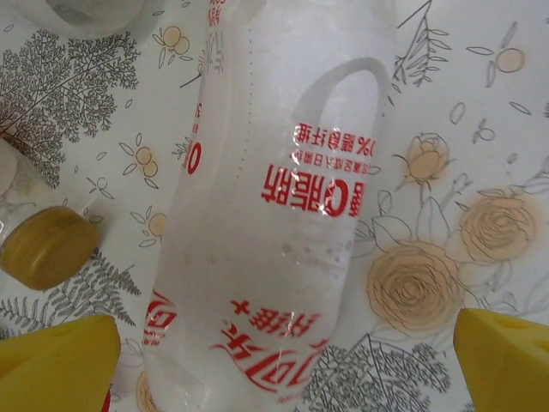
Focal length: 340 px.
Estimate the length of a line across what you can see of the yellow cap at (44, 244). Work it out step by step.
Real size ≈ 3.8 cm
Opposite edges: (20, 224), (78, 271)
Size in pixels = √((78 − 20)² + (271 − 224)²) = 75 px
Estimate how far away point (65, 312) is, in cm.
20.1
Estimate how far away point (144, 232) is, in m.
0.18
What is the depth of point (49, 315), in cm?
20.5
